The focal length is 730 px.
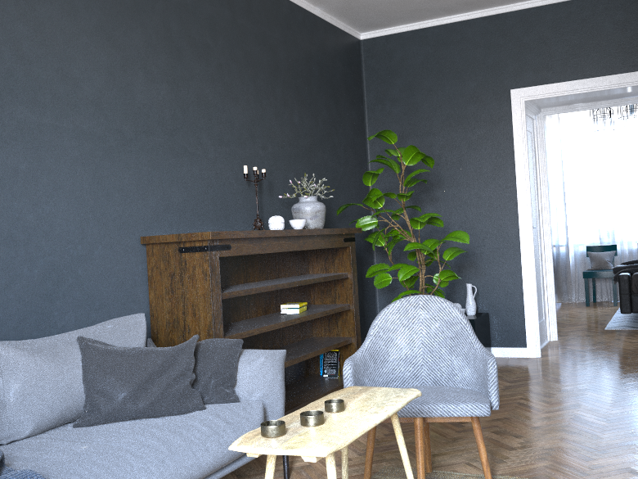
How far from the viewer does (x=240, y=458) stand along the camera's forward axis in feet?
9.78

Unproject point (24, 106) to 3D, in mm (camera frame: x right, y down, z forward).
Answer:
(-1312, -594, 3250)

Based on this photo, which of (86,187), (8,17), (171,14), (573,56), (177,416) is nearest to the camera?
(177,416)

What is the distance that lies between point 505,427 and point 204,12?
120 inches

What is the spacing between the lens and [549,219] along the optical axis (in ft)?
22.8

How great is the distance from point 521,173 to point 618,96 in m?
1.28

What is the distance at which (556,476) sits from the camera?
3167 millimetres

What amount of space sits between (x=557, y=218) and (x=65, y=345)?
8679 mm

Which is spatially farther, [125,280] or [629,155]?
[629,155]

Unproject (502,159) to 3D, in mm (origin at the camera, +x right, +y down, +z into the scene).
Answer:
(1581, -690, 6206)

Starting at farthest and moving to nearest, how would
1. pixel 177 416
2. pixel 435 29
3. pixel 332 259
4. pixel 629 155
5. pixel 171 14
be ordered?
pixel 629 155, pixel 435 29, pixel 332 259, pixel 171 14, pixel 177 416

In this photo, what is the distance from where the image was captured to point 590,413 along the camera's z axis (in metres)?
4.17

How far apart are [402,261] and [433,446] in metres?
3.04

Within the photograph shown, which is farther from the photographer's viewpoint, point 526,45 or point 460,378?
point 526,45

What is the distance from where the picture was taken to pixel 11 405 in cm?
271

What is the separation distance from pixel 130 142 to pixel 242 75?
1279 mm

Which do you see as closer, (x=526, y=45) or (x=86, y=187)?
(x=86, y=187)

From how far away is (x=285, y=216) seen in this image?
209 inches

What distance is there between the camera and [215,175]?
14.9 feet

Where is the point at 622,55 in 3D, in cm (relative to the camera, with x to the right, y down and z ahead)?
(244, -148, 575)

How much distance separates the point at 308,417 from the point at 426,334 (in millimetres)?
1286

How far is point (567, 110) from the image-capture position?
22.5 feet

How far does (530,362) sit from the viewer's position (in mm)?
5895
